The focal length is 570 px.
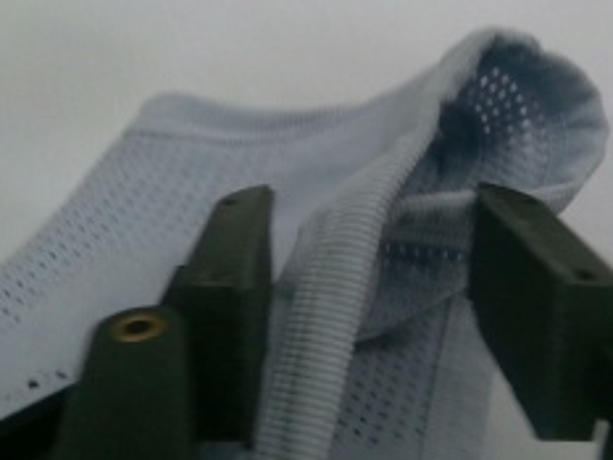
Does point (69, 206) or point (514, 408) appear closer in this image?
point (514, 408)

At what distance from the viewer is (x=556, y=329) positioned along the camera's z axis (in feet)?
0.233

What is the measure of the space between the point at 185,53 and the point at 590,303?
0.185m

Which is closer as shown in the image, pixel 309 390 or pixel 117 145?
pixel 309 390

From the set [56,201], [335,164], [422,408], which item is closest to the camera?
[422,408]

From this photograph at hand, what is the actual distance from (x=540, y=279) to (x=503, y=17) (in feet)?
0.520

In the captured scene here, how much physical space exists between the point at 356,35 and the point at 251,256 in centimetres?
15.1

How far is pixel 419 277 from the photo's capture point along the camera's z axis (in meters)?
0.129

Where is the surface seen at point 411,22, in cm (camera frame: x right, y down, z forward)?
(3.9, -7.7, 20.7)

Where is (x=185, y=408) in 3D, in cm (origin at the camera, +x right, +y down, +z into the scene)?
(-1.1, 1.7, 5.5)

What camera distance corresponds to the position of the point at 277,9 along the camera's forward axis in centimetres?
22.1

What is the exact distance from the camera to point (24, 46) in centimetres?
23.2

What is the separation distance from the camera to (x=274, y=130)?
18.6cm

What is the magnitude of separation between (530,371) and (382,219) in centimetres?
3.2

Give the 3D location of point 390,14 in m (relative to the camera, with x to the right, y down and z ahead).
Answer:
(0.032, -0.081, 0.211)

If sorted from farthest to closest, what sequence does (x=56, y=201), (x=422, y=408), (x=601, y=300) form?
(x=56, y=201) → (x=422, y=408) → (x=601, y=300)

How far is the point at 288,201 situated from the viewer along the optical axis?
0.557ft

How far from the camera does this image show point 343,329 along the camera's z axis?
0.085 meters

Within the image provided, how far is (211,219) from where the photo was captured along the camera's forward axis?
9.4 centimetres

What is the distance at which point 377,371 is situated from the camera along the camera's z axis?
0.135m

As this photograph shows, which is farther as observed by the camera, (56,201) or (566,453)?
(56,201)

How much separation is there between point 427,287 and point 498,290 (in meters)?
0.041
